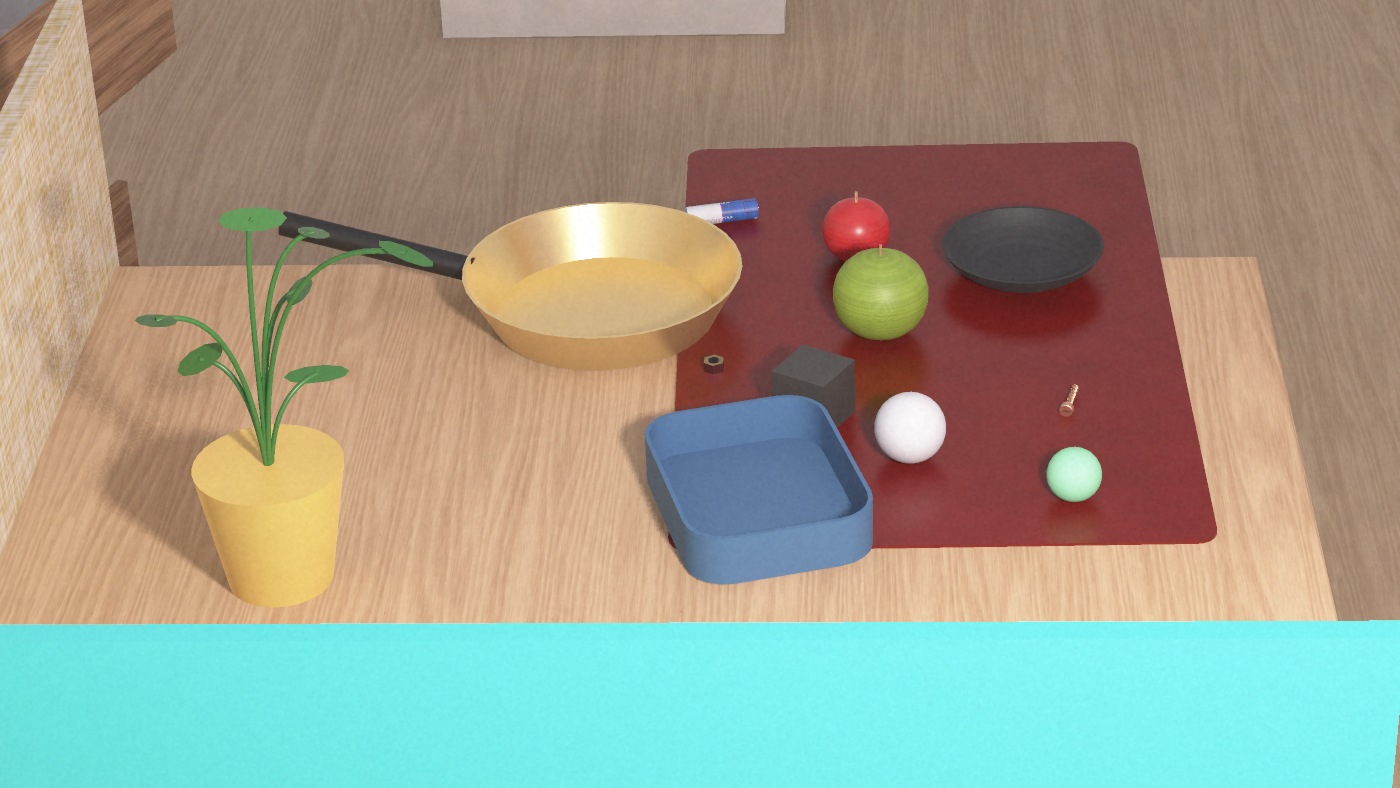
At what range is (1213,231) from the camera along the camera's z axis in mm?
4241

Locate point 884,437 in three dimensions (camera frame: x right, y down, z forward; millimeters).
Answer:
(145, 34, 2533)

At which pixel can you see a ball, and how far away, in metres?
[1074,474], 2.476 metres

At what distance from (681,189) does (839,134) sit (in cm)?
26.8

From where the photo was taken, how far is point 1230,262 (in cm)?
282.6

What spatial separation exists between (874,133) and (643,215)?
1.705 metres

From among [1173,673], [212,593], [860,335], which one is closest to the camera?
[1173,673]

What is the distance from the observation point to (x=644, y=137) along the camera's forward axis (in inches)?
178.31

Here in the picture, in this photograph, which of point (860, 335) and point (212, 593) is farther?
point (860, 335)

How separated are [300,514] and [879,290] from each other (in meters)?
0.567

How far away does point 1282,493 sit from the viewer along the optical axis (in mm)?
2509

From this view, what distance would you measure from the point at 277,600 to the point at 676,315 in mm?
509

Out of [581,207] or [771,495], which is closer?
[771,495]

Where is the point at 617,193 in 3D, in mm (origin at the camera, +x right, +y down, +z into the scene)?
(-112, -273, 4387)

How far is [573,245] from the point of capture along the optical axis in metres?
2.853

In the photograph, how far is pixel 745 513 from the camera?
8.198 ft

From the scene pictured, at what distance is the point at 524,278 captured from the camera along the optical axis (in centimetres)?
282.8

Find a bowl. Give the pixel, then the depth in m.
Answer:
(1022,248), 2.846 m

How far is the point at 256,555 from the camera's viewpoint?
7.827 ft
